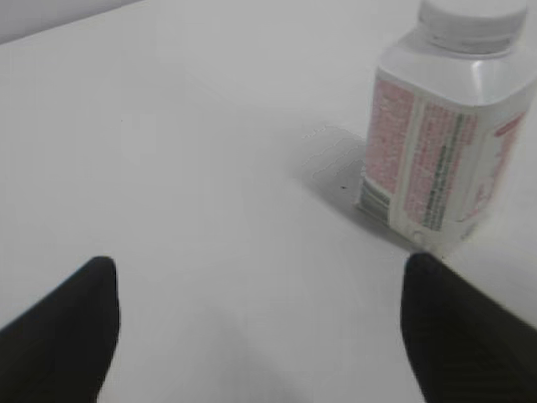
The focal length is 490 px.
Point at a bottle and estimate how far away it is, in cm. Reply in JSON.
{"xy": [440, 157], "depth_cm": 20.2}
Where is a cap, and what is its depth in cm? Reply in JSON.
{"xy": [475, 12], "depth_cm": 18.2}
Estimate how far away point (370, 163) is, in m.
0.234
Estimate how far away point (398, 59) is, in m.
0.202
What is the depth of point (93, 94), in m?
0.337
